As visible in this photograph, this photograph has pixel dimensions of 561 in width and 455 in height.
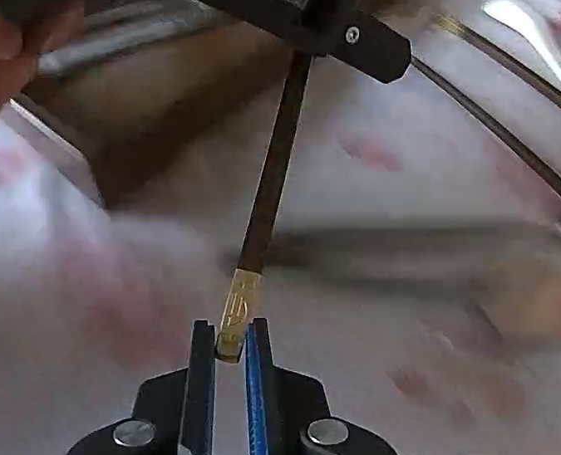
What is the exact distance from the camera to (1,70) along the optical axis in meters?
0.11

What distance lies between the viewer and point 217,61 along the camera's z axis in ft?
0.88

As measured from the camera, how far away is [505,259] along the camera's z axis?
0.634ft

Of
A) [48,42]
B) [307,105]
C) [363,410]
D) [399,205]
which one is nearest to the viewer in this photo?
[48,42]

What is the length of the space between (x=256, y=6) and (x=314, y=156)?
139 mm

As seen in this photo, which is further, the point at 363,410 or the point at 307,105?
the point at 307,105

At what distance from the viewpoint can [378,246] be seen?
0.20 m

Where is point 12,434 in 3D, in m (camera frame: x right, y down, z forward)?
(-0.088, 0.072, 0.145)

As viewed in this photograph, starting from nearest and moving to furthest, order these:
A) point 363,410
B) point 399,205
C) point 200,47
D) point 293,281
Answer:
point 363,410 → point 293,281 → point 399,205 → point 200,47

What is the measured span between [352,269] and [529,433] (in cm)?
9.0

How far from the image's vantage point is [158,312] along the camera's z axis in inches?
7.05

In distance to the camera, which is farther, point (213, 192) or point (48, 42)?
point (213, 192)

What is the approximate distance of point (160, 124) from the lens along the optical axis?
205mm

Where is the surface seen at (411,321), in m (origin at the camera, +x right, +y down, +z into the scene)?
(0.047, 0.034, 0.177)

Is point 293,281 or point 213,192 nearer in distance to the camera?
point 293,281

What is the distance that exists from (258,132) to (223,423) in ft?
0.46

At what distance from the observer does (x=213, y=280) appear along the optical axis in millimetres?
188

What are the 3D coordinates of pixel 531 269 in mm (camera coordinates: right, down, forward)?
(103, 18, 190)

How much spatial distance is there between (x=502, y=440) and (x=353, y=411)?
52mm

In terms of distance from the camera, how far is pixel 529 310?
0.18 metres

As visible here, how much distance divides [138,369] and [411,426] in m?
0.09

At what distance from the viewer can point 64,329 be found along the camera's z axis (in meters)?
0.17
